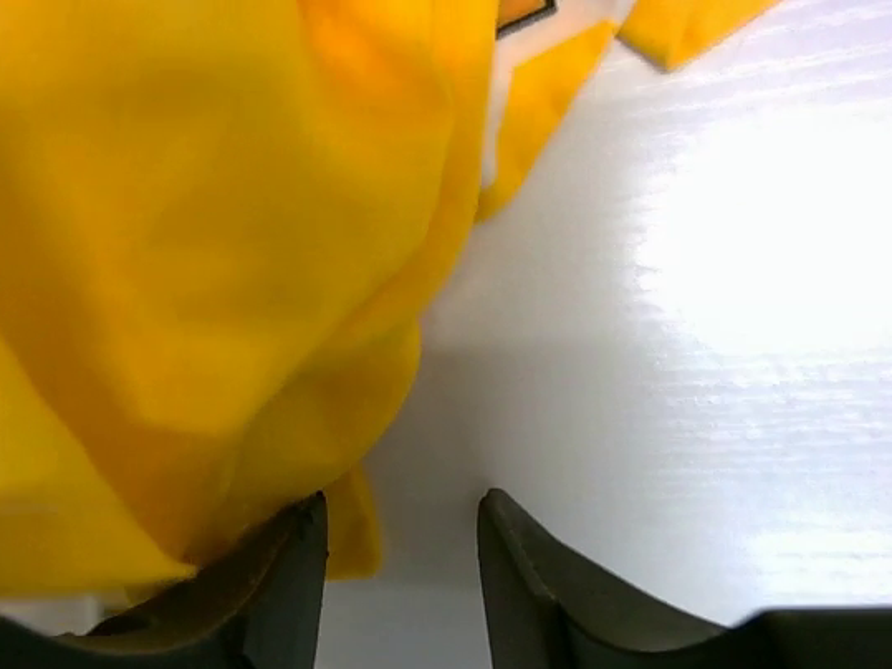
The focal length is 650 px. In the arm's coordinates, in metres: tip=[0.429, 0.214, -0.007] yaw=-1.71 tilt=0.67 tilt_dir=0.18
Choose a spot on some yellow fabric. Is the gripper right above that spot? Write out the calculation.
Yellow fabric: pixel (669, 32)
Where the gripper would land: (411, 493)
Offset right in the picture ≈ 0.051 m
Offset up in the picture ≈ 0.097 m
Picture right, in the arm's axes = (cos(yaw), sin(yaw)) = (cos(-1.71), sin(-1.71)) = (-0.139, -0.990)
Picture up, in the arm's axes = (-sin(yaw), cos(yaw)) = (0.990, -0.139)
Move = offset right × picture right + offset up × picture up = 0.051 × (-0.139, -0.990) + 0.097 × (0.990, -0.139) = (0.089, -0.064) m
New position = tip + move = (0.429, 0.214) + (0.089, -0.064) = (0.518, 0.150) m
Length of the move = √(0.089² + (-0.064)²) = 0.110 m
Lined up (within 0.02 m)? 0.110 ≥ 0.02, so no
